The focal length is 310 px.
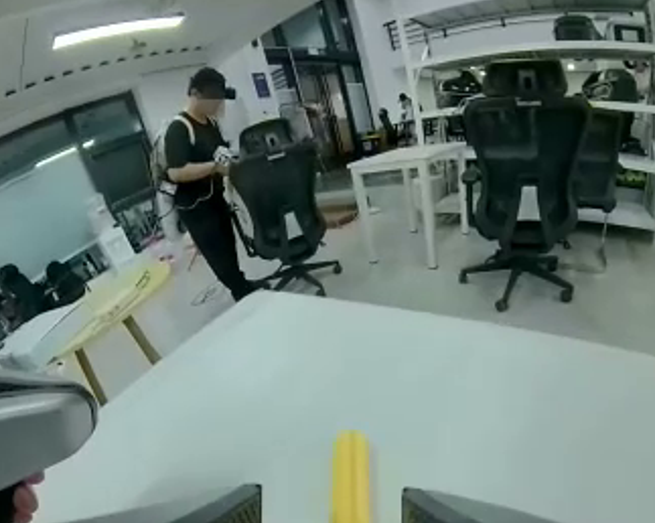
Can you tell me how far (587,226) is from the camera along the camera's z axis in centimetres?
222.1

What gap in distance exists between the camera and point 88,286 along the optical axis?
3319 mm

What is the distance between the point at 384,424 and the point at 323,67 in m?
6.937

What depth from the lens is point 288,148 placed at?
1697 millimetres

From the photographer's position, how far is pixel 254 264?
3.079 m

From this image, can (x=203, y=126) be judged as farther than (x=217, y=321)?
Yes

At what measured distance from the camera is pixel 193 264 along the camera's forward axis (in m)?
3.779

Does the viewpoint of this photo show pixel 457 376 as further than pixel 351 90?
No

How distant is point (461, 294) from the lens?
1742mm

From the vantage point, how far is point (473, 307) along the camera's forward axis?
62.95 inches

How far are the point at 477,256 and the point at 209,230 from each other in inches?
73.78

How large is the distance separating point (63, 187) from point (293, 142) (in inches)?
150.15

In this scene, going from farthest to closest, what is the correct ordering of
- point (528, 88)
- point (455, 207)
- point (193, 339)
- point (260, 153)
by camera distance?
point (455, 207), point (260, 153), point (528, 88), point (193, 339)

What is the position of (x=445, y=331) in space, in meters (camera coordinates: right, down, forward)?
(0.102, 0.057, 0.248)

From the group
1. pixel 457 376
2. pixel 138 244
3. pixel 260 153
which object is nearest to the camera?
pixel 457 376

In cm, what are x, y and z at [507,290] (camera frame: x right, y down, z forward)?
(94.8, 11.7, 148.1)

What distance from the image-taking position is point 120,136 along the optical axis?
13.063ft

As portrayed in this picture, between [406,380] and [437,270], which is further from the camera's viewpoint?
[437,270]

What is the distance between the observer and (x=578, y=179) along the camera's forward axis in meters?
1.559

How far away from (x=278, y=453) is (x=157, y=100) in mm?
5195

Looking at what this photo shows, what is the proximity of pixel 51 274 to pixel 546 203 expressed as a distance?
185.89 inches

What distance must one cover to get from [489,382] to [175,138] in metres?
2.036

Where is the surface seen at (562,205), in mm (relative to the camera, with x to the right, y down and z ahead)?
(1077, -314, 1255)
